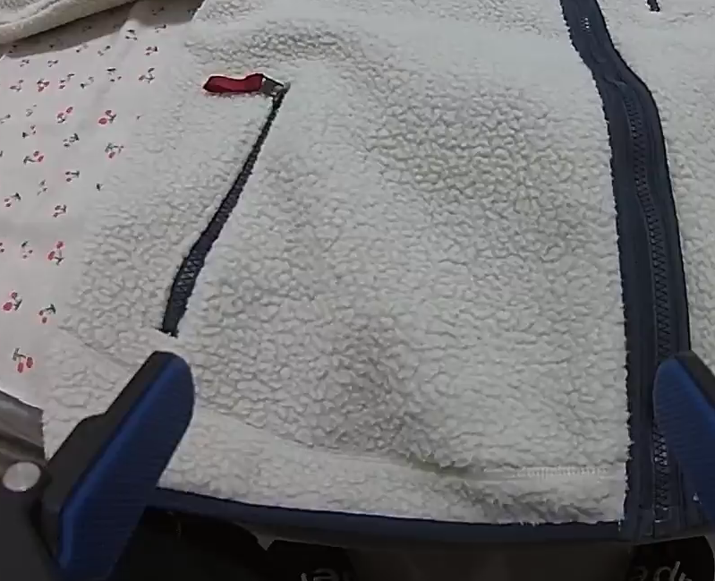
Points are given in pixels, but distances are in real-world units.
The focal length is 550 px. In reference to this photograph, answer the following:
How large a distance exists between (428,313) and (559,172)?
0.297 feet

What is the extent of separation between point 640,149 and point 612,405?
0.412ft

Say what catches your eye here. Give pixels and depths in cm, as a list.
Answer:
- cream fleece jacket (428, 174): 25.2 cm

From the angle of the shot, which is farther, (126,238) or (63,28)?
(63,28)

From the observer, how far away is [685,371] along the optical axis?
0.317ft

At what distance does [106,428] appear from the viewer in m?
0.090

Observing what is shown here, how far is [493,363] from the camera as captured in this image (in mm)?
214

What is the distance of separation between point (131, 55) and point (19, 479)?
37.4cm

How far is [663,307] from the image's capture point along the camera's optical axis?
0.207 meters

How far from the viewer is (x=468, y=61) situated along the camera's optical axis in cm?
28.5

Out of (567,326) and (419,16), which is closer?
(567,326)

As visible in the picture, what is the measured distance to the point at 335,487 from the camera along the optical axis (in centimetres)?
20.4

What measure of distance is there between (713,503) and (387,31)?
307 millimetres

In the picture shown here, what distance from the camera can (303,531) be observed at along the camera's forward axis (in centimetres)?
20.2

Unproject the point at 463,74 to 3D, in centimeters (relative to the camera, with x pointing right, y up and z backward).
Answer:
(5.7, 11.7, -27.7)

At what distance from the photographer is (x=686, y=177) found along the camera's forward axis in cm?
23.7

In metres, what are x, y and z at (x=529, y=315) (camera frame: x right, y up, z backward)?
(0.070, -0.011, -0.219)

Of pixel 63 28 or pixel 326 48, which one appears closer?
pixel 326 48
